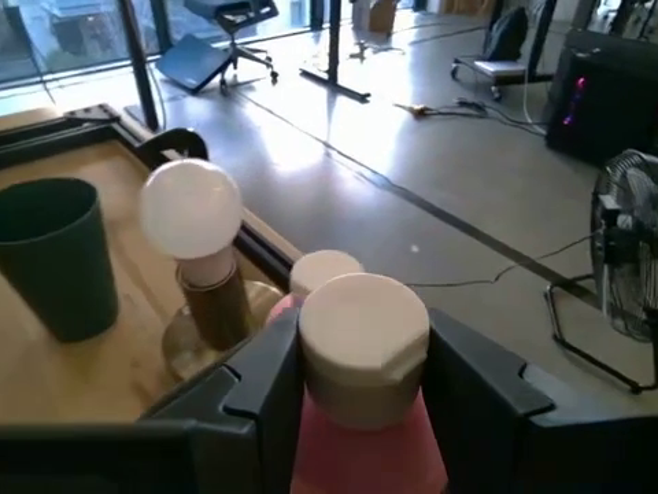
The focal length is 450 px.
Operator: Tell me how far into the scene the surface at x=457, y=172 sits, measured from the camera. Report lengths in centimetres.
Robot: 226.2 cm
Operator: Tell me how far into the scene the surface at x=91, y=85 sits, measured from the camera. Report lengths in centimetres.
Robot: 298.6 cm
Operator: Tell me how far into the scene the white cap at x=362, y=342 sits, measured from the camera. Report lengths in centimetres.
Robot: 8.7 cm
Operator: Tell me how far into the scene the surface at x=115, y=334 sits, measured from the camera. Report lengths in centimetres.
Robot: 34.6 cm
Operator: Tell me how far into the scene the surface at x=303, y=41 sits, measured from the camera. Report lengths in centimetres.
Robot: 393.2 cm
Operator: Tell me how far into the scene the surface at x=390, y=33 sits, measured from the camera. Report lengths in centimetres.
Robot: 412.4 cm
